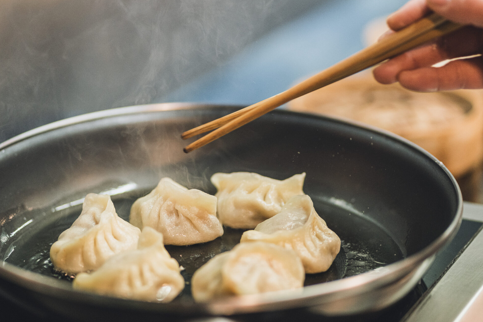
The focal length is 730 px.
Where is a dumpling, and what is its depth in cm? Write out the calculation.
Location: (248, 271)
Edge pixels: (192, 281), (301, 262)
Span in pixels = √((301 − 192)² + (281 − 262)²) = 111 px
True span ≈ 6.4 cm
Depth = focal length × true span ÷ span in pixels = 730 × 6.4 ÷ 111 = 42.1 cm
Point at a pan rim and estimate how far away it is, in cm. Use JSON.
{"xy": [218, 304], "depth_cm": 34.6}
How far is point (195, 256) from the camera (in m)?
0.49
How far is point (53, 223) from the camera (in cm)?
52.8
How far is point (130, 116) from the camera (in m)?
0.60
